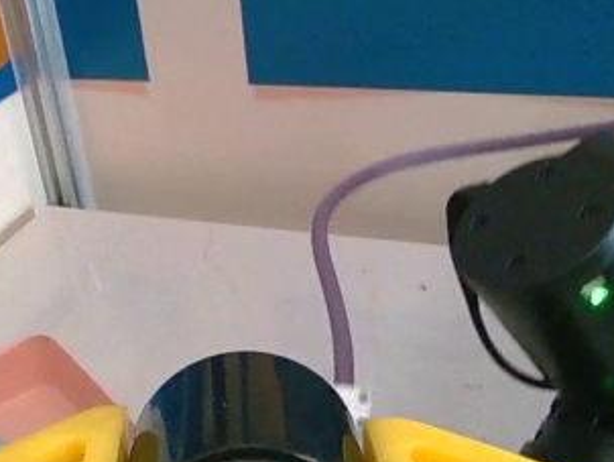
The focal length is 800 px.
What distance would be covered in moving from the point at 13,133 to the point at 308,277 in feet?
1.187

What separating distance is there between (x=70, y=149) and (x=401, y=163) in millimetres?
368

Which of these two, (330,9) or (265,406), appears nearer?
(265,406)

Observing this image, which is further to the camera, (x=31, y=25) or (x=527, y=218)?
(x=31, y=25)

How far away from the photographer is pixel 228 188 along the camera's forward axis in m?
0.853

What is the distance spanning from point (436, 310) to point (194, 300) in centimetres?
20.3

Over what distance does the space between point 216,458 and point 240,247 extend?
0.686 m

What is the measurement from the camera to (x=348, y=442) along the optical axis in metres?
0.085

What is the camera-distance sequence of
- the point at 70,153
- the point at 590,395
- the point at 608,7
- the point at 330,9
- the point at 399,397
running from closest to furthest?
the point at 590,395
the point at 399,397
the point at 608,7
the point at 330,9
the point at 70,153

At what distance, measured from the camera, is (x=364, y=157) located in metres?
0.785

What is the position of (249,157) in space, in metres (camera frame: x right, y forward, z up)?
(-0.061, 0.825, 0.076)

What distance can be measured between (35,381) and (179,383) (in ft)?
1.800

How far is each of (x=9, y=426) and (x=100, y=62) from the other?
40.6 centimetres

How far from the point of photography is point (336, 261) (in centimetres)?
72.8

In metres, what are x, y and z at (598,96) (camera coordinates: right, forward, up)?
(0.246, 0.689, 0.114)

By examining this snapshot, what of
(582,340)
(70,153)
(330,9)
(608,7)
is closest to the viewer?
(582,340)

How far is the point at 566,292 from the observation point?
0.797 feet

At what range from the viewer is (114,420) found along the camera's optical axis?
89 mm

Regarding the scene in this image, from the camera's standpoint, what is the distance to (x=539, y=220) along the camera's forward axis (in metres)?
0.260

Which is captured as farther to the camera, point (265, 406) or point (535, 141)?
point (535, 141)

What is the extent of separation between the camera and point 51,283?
0.728m

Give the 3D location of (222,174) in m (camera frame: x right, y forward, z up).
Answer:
(-0.090, 0.846, 0.061)

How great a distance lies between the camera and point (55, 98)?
83.8cm
